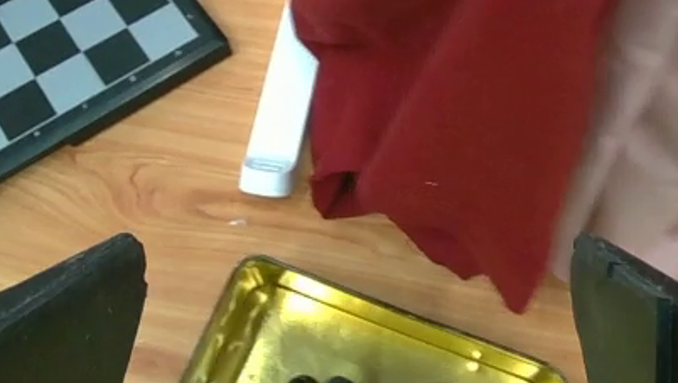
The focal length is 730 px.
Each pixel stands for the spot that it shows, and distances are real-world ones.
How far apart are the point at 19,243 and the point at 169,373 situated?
0.119 meters

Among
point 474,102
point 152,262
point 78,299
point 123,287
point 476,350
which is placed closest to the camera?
point 78,299

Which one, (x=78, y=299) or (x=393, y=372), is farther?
(x=393, y=372)

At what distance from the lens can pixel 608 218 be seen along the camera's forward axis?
0.279 metres

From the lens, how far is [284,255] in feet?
1.356

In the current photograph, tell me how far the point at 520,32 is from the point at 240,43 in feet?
0.988

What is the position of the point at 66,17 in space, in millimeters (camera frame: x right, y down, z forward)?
(-171, -110, 464)

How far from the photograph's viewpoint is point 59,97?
17.38 inches

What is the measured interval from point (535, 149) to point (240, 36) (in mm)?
292

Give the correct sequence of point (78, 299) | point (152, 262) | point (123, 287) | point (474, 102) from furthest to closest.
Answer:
point (152, 262)
point (474, 102)
point (123, 287)
point (78, 299)

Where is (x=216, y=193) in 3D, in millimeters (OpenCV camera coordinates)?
(-70, 1, 430)

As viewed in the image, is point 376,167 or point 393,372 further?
point 393,372

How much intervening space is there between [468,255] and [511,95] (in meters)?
0.114

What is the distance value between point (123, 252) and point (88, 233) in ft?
0.997

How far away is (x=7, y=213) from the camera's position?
0.433m

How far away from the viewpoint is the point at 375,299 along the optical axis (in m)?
0.401

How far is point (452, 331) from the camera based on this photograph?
0.365 metres

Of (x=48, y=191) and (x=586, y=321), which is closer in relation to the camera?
(x=586, y=321)

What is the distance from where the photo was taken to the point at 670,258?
1.096 ft

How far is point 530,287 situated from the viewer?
267mm

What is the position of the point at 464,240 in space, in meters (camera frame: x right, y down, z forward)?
(0.052, 0.020, 0.296)

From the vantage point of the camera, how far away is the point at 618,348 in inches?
4.63

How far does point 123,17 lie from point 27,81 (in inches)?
2.74
